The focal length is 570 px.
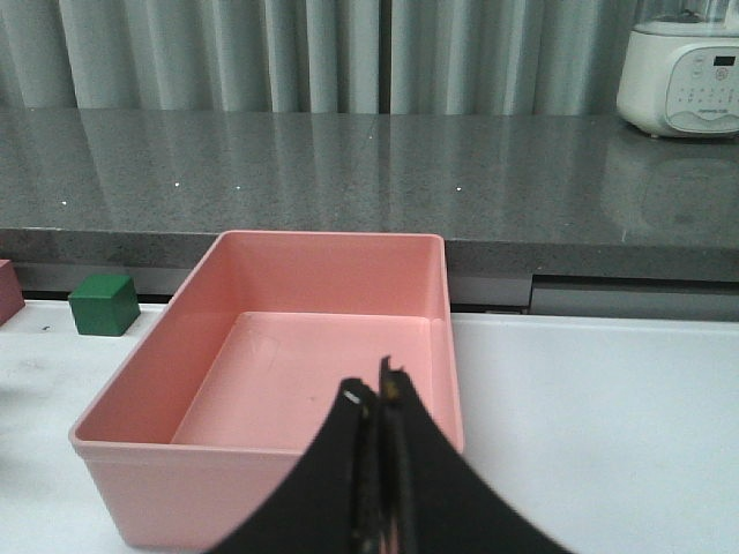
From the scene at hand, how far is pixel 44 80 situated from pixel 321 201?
0.87 m

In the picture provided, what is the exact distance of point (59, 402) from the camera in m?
0.53

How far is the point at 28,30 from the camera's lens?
46.71 inches

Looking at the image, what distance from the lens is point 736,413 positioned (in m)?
0.51

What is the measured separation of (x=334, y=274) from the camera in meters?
0.62

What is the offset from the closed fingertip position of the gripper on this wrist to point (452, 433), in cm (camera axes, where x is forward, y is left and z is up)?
(24.3, -5.2, -7.5)

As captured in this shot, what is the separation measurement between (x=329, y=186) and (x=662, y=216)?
1.355 ft

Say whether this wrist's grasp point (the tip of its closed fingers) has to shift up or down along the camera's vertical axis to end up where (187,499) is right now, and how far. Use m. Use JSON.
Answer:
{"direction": "down", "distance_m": 0.115}

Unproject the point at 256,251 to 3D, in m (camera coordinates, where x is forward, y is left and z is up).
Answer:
(0.614, 0.118, 0.014)

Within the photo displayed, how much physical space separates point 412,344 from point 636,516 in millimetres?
253

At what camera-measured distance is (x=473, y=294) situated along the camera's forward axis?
2.159 ft

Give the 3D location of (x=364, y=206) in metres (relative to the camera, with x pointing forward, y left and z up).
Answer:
(0.709, 0.002, 0.072)

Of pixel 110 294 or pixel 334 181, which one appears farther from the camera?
pixel 334 181

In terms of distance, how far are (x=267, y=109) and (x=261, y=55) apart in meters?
0.11

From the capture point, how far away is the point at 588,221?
2.166 ft

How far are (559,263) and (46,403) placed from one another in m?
0.53

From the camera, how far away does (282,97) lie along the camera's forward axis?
3.931 ft

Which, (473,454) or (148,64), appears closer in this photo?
(473,454)

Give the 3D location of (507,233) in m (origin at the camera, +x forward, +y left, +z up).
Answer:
(0.627, -0.156, 0.033)

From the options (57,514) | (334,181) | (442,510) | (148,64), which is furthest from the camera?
(148,64)

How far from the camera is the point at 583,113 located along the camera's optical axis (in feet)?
3.80

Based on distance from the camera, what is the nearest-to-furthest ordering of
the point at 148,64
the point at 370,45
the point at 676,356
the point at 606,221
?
the point at 676,356
the point at 606,221
the point at 370,45
the point at 148,64

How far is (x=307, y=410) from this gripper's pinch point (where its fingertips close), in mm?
403

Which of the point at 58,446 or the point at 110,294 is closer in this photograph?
the point at 58,446

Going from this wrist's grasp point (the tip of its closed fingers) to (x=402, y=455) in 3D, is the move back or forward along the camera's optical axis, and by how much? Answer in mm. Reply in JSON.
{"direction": "back", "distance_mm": 33}

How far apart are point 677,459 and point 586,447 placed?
0.07m

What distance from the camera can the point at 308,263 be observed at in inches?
24.31
